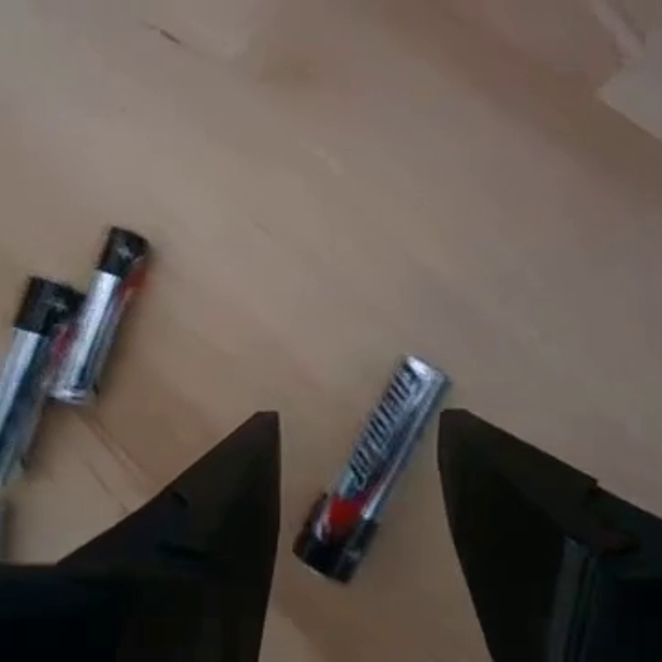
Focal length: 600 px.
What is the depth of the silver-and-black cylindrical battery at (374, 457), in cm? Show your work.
Actual size ≈ 4.9 cm
Endpoints: (318, 570), (422, 361)
Apparent size = √((422 - 318)² + (570 - 361)²) = 233 px
Depth = focal length × actual size / apparent size = 600 × 4.9 / 233 = 12.6 cm
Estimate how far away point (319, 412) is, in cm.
13.8
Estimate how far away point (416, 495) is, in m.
0.131
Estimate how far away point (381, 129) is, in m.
0.147
